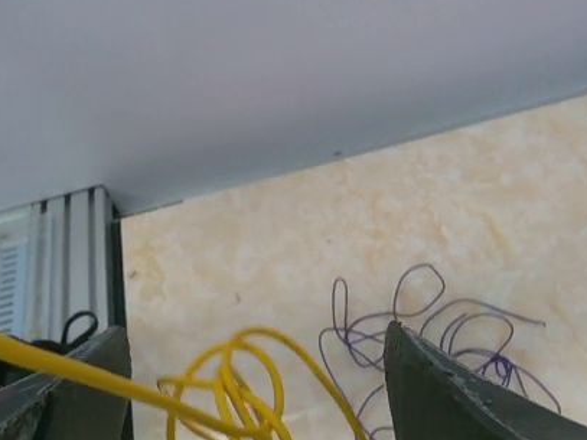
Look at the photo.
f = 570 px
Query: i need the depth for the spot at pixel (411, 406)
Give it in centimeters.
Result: 11.1 cm
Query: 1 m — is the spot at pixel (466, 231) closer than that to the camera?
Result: yes
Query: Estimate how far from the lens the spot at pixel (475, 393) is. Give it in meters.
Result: 0.097 m
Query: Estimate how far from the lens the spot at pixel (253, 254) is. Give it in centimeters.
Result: 58.7 cm
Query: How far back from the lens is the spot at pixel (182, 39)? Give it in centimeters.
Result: 56.2 cm
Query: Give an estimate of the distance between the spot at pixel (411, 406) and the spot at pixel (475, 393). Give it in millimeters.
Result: 18 mm
